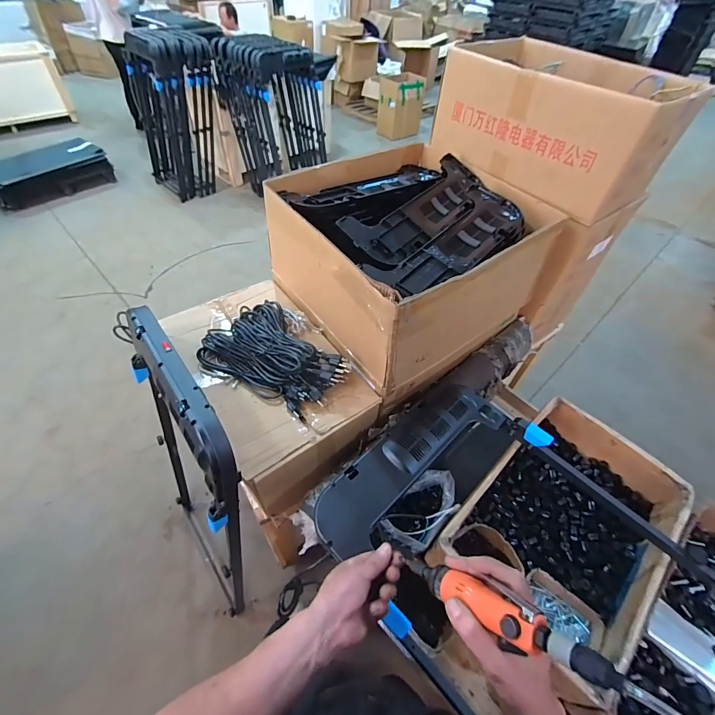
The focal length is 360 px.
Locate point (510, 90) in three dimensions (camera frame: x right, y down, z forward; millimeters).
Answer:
(369, -640, 876)

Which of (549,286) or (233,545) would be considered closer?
(233,545)

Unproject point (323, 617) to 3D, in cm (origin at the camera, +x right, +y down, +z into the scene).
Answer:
(-4.3, 33.4, 46.9)

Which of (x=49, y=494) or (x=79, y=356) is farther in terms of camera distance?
(x=79, y=356)

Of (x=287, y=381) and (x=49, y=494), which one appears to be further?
(x=49, y=494)

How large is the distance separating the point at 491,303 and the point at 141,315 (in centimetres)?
81.5

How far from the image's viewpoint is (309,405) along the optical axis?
85.4 centimetres

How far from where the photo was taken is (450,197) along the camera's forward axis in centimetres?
97.8

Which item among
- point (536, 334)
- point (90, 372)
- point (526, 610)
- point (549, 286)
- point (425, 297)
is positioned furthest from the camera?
point (90, 372)

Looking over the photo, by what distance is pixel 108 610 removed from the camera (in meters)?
1.290

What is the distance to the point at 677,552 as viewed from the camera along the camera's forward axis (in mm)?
672

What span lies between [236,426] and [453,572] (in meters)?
0.531

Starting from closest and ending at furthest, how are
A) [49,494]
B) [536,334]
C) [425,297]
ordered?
[425,297], [536,334], [49,494]

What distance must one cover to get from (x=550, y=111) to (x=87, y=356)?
91.58 inches

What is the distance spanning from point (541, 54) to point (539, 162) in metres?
0.466

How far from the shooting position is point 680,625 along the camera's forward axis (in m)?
0.707

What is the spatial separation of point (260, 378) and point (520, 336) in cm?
75.9

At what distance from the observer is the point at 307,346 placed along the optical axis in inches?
34.59

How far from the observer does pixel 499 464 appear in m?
0.843

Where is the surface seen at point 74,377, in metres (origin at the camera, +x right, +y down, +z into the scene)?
(-1.489, 0.107, 1.919)

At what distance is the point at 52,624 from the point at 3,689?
0.186m

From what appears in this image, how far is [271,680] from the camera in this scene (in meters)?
0.426

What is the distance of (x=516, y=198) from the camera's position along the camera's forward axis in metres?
0.985
